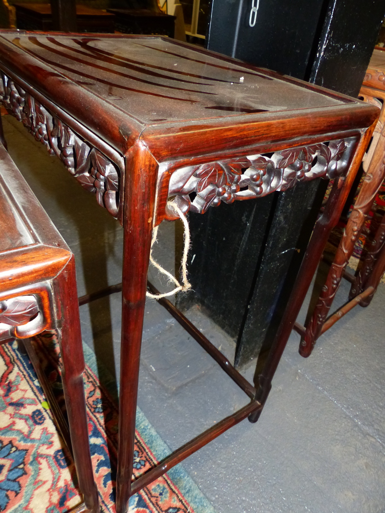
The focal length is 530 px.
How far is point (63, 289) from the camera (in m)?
0.67
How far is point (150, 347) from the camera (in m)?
1.43
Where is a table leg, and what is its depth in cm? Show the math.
Position in the image: (308, 271)
Opposite edges: (248, 419), (372, 127)
Size in pixels = √((372 − 248)² + (419 − 127)²) = 317 px
Actual size ≈ 59.3 cm
Distance = focal length × actual size ÷ size in pixels = 530 × 59.3 ÷ 317 = 99.1 cm
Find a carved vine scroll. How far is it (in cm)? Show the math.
Position in the image: (253, 176)
Opposite edges: (169, 194), (343, 154)
Size in pixels = √((343 − 169)² + (194 − 154)²) = 179 px
Actual size ≈ 24.9 cm
Distance = focal length × actual size ÷ size in pixels = 530 × 24.9 ÷ 179 = 73.7 cm
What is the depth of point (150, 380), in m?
1.33
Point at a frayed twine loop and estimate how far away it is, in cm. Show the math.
Position in the image: (184, 258)
Opposite edges: (168, 295), (175, 203)
Size in pixels = √((175 − 168)² + (295 − 203)²) = 92 px
Actual size ≈ 13.5 cm
Distance = focal length × actual size ÷ size in pixels = 530 × 13.5 ÷ 92 = 77.8 cm
